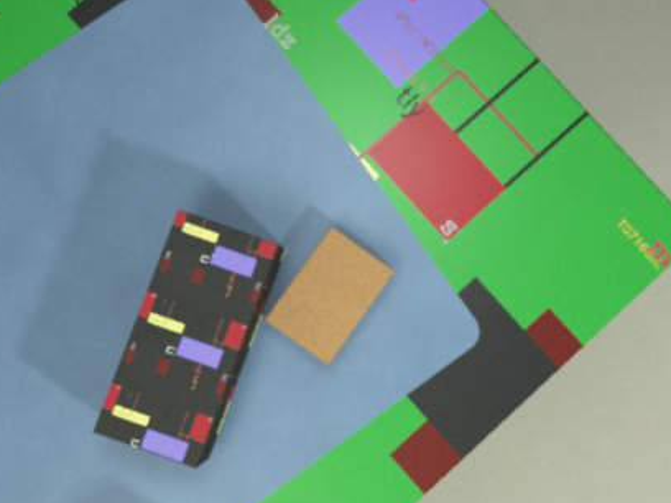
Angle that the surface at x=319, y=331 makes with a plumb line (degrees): 90
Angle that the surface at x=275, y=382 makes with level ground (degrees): 0
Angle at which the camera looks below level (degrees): 85
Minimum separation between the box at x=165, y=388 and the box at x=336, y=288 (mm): 5
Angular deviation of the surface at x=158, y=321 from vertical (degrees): 90
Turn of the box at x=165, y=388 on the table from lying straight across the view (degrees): 70
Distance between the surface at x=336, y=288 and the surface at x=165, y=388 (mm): 151
